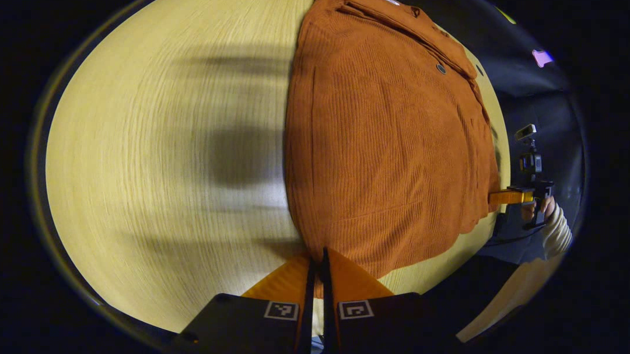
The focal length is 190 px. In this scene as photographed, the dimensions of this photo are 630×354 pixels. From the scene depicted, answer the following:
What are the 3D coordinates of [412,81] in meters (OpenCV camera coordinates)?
(0.117, -0.132, 0.176)

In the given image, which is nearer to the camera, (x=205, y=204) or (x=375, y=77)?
(x=205, y=204)

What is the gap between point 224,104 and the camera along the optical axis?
0.107 metres

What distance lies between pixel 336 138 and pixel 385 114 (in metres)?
0.062

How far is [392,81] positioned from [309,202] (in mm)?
163

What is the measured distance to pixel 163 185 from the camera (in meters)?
0.093

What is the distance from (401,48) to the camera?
176mm

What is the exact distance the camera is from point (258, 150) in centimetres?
11.9

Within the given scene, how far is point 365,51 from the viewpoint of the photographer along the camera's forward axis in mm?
147

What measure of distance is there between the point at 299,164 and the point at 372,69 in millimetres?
130

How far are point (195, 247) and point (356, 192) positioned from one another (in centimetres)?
13.1

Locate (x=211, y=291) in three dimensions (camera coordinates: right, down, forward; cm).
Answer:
(-8.4, 10.4, 10.4)

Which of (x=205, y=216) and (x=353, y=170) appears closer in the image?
(x=205, y=216)

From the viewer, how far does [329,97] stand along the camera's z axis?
0.436 ft

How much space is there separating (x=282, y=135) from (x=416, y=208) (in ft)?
0.522

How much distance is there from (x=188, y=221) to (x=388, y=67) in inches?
9.57

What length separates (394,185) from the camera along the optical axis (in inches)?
6.31

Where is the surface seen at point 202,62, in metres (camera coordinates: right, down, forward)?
(-0.085, -0.097, 0.095)

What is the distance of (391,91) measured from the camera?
15.8 cm

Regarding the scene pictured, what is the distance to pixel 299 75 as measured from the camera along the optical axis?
12.5 centimetres
